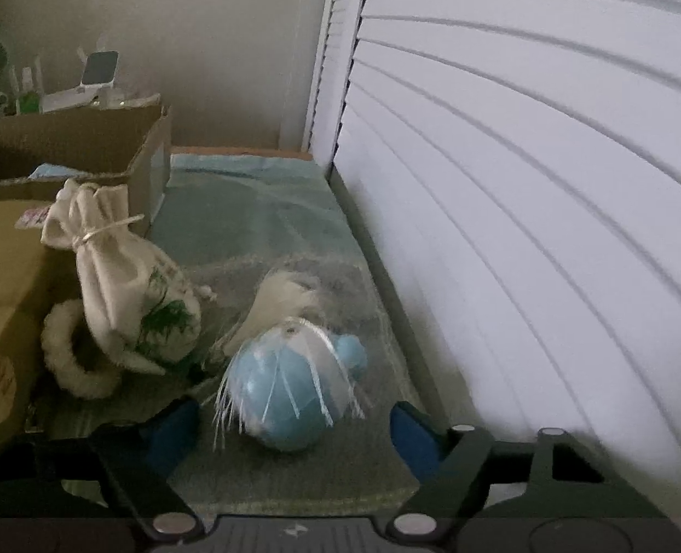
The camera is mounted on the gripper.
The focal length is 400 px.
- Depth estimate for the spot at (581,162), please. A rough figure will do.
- 5 inches.
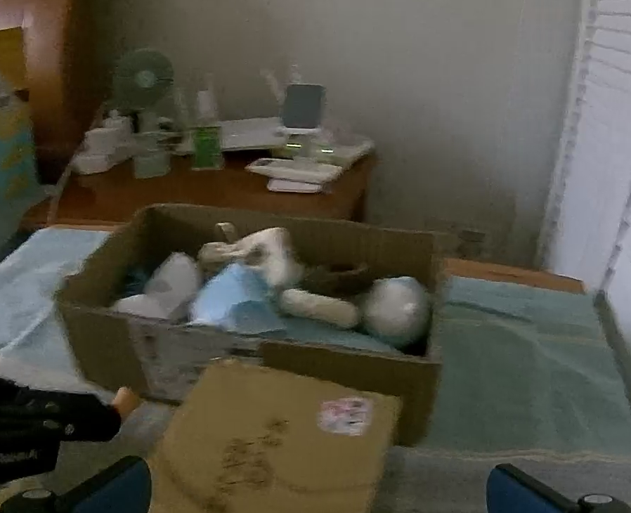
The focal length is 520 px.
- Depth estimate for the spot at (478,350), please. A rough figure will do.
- 14 inches.
